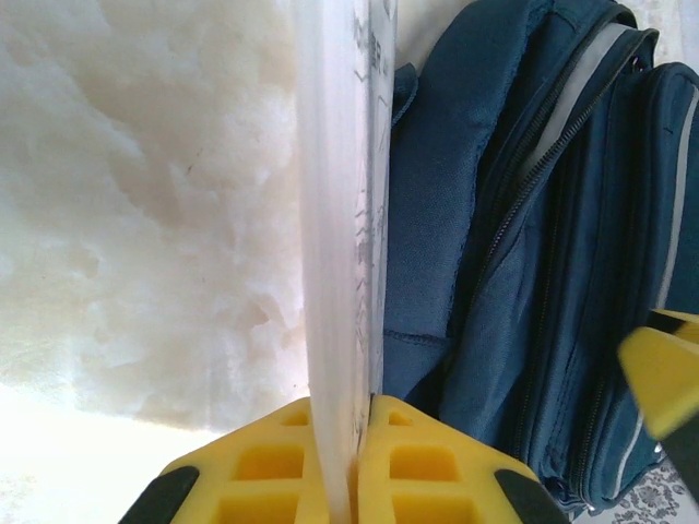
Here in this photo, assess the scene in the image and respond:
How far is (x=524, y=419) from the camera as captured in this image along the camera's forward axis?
192mm

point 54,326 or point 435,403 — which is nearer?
point 54,326

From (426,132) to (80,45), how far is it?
0.383 ft

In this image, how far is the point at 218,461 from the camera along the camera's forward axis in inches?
2.56

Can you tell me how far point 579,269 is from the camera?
0.18m

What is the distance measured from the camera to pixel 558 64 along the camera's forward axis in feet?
0.53

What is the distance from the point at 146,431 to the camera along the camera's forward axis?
0.15m

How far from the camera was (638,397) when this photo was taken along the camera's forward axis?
16.5 centimetres

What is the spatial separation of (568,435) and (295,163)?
17.7 cm

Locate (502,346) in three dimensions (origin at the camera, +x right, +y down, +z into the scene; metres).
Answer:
(0.065, 0.033, 0.173)

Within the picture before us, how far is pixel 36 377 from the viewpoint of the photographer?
0.417 feet

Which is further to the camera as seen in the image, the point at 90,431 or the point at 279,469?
the point at 90,431

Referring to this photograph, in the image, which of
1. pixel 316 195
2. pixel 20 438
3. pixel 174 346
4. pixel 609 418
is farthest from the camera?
pixel 609 418

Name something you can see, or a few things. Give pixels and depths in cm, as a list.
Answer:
- bag [524,274]: 17.7 cm
- packet [344,218]: 5.6 cm

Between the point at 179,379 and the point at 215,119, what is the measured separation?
9.5 centimetres

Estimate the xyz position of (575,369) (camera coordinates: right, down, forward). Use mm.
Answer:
(104, 46, 191)

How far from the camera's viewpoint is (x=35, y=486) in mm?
132

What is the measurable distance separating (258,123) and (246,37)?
29 mm
